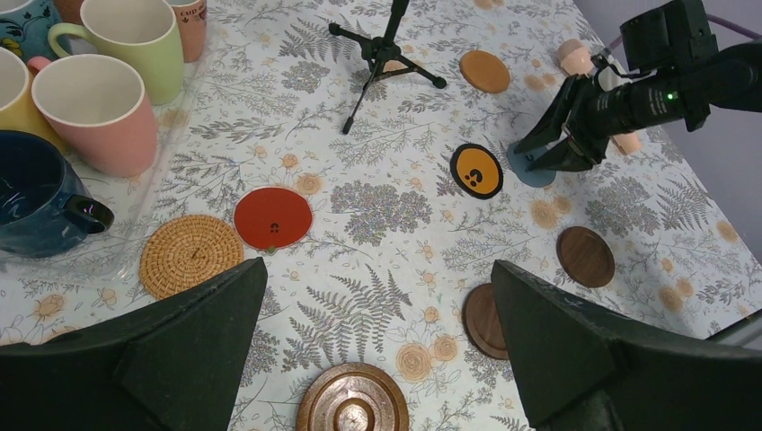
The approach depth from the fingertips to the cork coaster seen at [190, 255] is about 14.5cm.
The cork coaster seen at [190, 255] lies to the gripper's left.
